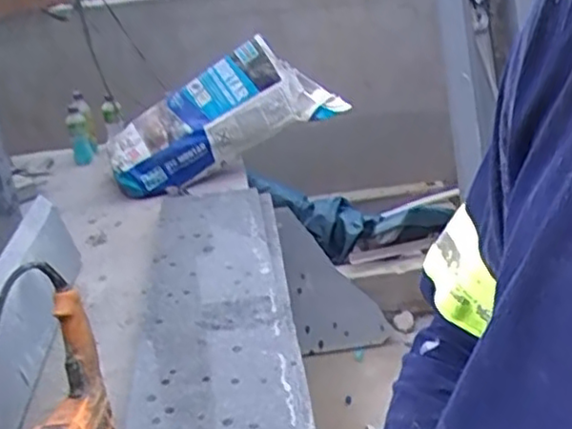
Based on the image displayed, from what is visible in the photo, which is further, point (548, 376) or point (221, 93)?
point (221, 93)

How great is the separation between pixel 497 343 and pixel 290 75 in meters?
1.359

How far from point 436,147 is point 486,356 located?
217.3cm

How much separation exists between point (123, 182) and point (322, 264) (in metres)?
0.828

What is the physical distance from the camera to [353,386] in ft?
6.615

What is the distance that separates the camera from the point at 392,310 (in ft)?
7.011

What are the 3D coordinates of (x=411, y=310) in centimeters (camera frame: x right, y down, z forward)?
(40.0, 30.6, 217.2)

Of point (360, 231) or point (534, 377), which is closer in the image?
point (534, 377)

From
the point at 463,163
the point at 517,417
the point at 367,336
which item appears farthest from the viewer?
the point at 367,336

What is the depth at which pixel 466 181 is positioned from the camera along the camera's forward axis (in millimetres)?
1918

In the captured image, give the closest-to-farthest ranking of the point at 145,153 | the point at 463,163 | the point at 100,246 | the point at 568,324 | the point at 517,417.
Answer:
the point at 568,324, the point at 517,417, the point at 100,246, the point at 145,153, the point at 463,163

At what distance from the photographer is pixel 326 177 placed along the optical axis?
2.154 meters

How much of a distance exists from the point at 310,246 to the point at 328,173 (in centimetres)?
24.3

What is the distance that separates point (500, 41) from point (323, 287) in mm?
901

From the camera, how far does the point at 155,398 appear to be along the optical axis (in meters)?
0.865

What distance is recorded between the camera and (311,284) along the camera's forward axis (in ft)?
6.773

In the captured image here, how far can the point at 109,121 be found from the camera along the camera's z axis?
1.749 metres

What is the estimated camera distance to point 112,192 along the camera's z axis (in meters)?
1.610

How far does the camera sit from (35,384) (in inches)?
37.01

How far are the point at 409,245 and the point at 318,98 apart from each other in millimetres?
741

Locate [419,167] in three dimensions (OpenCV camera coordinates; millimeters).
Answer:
(461, -163, 2344)

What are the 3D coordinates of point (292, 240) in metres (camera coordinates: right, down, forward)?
(0.019, 0.080, 2.063)

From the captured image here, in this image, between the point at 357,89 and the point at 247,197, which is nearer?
the point at 247,197
